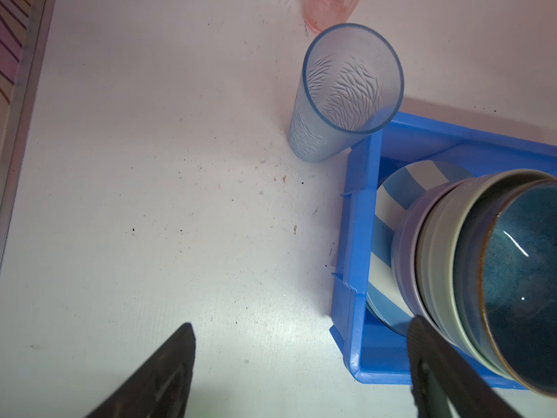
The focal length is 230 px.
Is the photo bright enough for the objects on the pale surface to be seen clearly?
Yes, the lighting is sufficient for the objects to be seen clearly.
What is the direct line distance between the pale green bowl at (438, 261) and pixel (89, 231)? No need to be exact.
Around 36 cm
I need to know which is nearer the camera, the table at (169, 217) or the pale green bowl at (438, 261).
The pale green bowl
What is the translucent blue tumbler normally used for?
Holding beverages for drinking
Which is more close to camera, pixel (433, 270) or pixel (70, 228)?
Pixel (433, 270)
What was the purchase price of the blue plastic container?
The purchase price cannot be determined from the photo.
